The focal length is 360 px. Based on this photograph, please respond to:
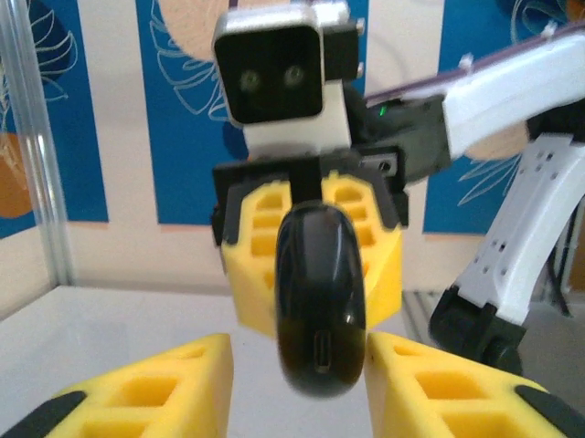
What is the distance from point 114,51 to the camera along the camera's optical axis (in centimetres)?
67.3

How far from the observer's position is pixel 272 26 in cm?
12.9

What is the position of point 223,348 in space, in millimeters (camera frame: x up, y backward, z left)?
(-30, -83, 16)

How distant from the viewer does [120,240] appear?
0.78m

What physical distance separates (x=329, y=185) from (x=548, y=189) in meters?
0.32

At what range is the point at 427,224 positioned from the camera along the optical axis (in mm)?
690

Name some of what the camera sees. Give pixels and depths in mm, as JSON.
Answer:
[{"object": "small charging port", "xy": [322, 347], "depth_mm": 73}]

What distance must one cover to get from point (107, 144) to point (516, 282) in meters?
0.74

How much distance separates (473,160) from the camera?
647 millimetres

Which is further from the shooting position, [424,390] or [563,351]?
[563,351]

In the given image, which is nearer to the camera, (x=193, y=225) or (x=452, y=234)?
(x=452, y=234)

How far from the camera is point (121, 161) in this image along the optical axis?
0.73 metres

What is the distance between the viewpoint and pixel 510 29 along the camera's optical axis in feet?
1.94

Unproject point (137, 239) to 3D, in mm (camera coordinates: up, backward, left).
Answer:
(-49, -771, 336)

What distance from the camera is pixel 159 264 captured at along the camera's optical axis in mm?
778

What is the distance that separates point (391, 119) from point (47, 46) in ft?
2.42

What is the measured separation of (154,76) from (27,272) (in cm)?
47.2

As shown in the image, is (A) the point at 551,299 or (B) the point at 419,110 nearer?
(B) the point at 419,110
